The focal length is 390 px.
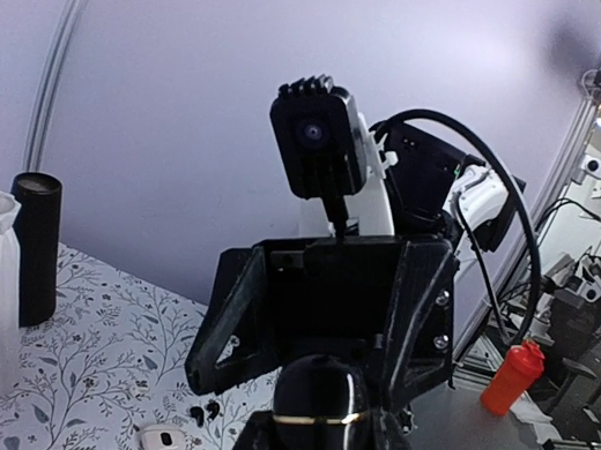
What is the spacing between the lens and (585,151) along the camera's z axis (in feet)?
2.177

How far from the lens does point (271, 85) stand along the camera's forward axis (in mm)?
671

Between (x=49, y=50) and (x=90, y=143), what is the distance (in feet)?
0.713

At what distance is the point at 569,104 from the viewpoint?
648 millimetres

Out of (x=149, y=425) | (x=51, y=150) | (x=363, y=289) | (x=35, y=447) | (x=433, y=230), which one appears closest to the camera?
(x=363, y=289)

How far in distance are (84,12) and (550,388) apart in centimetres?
241.6

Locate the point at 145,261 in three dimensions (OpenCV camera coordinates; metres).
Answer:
(-0.325, 0.075, 0.778)

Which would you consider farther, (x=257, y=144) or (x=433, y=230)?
(x=257, y=144)

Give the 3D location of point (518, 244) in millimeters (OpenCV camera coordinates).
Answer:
(453, 39, 735)

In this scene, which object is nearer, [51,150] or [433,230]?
[433,230]

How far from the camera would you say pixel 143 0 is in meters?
0.626

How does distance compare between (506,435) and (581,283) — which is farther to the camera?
(581,283)

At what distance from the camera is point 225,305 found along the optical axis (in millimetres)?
155

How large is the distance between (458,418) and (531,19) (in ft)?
2.638

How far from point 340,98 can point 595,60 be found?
2.642 feet

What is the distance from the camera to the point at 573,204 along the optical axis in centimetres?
69.1

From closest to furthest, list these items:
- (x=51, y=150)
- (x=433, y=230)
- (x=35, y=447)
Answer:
(x=433, y=230), (x=35, y=447), (x=51, y=150)

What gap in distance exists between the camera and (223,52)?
2.149ft

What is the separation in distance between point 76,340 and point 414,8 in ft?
2.567

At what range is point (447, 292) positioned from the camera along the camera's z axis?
0.167 metres

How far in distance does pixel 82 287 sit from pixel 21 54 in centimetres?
44.5

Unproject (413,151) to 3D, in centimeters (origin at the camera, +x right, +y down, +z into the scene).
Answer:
(7.2, -4.7, 24.1)

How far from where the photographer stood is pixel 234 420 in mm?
499
